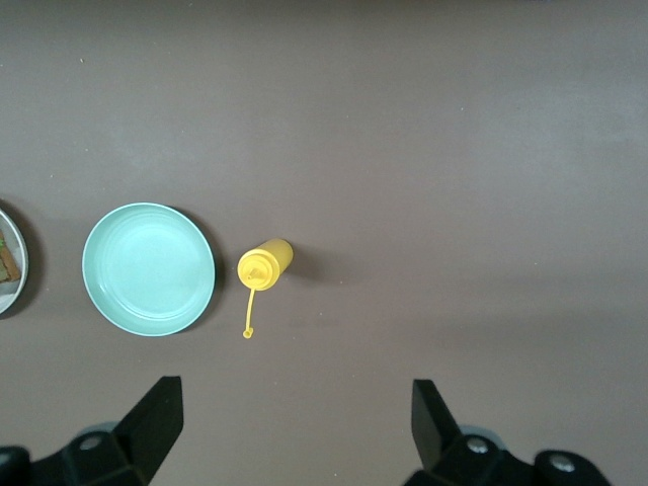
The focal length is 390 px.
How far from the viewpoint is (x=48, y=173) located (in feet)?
1.910

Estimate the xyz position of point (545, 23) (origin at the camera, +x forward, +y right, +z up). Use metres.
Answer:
(0.521, 0.294, 0.297)

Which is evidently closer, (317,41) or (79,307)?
(317,41)

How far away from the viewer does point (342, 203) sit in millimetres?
564

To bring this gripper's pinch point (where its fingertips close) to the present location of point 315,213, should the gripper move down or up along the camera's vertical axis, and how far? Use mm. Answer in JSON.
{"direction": "up", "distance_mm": 105}

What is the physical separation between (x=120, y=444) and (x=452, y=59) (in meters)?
0.573

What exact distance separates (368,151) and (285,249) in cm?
18.1

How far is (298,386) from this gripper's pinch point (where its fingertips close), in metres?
0.469

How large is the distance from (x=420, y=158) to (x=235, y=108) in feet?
0.893

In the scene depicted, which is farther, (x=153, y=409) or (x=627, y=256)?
(x=627, y=256)

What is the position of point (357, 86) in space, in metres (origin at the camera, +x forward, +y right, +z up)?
(0.544, 0.044, 0.220)

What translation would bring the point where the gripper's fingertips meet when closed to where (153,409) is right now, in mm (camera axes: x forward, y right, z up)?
(-39, -44, 7)

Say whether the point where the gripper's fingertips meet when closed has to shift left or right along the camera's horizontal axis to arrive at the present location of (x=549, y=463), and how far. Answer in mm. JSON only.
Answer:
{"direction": "right", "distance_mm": 66}

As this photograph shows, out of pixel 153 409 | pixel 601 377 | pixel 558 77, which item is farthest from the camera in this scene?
pixel 601 377

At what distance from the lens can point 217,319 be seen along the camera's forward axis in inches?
23.49

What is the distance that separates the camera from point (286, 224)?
572 mm

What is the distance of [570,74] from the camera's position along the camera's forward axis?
0.527m

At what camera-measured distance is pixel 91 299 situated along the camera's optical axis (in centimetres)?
60.5

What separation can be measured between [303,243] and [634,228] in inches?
18.53

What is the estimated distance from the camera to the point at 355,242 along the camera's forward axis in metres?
0.570

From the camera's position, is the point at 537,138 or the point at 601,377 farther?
the point at 601,377

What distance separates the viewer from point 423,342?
0.584 meters

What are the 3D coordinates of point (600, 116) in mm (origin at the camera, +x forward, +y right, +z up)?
(532, 377, 175)

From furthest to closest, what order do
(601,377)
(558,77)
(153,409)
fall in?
(601,377)
(558,77)
(153,409)

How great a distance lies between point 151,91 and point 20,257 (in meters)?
0.320

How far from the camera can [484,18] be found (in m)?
0.524

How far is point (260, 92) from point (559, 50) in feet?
1.350
